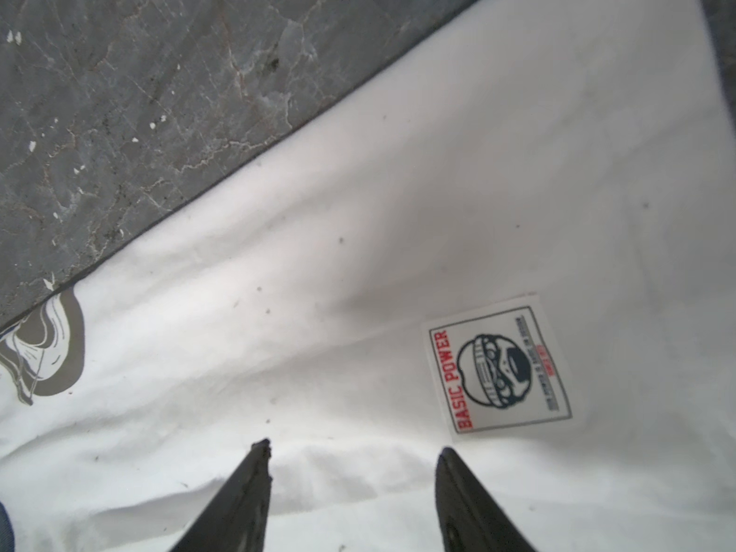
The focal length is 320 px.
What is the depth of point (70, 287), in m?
0.187
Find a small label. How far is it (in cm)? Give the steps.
Position in the image: (499, 365)
Opposite edges: (438, 387), (559, 354)
Size in pixels = √((559 − 438)² + (387 − 354)²) = 125 px
True size ≈ 4.4 cm
Depth = focal length × true size / size in pixels = 320 × 4.4 / 125 = 11.3 cm
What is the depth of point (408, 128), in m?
0.113
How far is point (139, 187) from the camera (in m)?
0.159
